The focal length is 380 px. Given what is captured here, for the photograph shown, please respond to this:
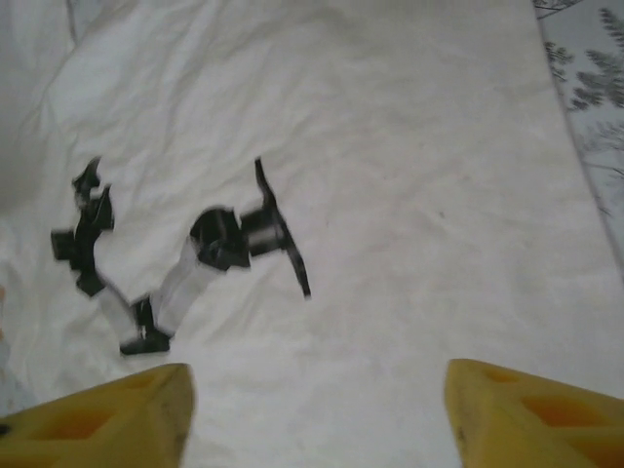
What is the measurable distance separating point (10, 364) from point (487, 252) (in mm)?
626

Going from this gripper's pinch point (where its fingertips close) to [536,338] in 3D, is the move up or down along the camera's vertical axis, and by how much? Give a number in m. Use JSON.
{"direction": "down", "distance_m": 0.030}

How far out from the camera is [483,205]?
241 millimetres

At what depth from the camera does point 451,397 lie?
0.296 feet

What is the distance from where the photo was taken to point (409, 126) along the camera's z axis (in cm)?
25.5

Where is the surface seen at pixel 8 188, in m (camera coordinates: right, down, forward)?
(-0.385, -0.056, 0.472)

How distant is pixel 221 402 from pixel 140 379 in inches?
12.20

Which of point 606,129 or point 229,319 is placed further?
point 229,319

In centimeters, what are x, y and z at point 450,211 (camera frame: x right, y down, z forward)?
(9.0, -1.5, 25.0)

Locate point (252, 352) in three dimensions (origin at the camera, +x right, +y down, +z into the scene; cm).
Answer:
(-5.5, 10.5, 33.5)

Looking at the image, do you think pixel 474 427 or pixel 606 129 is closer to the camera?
pixel 474 427

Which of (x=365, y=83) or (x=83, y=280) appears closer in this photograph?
(x=365, y=83)

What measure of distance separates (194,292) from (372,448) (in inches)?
7.99

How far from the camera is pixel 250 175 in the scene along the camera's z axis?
0.313 meters

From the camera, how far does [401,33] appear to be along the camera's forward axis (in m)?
0.250

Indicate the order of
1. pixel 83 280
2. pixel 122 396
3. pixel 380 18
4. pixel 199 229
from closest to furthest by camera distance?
1. pixel 122 396
2. pixel 380 18
3. pixel 199 229
4. pixel 83 280

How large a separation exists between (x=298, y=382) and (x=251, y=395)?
0.054 m

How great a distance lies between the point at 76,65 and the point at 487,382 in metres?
0.469

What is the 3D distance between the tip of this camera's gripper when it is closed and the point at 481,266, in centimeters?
18.7

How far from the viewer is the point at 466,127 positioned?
24.0 centimetres

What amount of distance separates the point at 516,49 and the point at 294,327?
0.247 metres

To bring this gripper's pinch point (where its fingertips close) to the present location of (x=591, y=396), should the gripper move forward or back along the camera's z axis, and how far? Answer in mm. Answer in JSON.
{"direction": "back", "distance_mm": 24}

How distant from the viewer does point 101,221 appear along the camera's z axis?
0.400m

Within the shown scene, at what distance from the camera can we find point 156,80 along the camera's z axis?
0.346 metres

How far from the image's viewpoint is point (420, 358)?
0.886 ft

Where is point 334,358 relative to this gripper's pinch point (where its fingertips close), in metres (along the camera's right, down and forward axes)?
(0.015, 0.063, 0.207)

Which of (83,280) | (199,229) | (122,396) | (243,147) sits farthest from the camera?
(83,280)
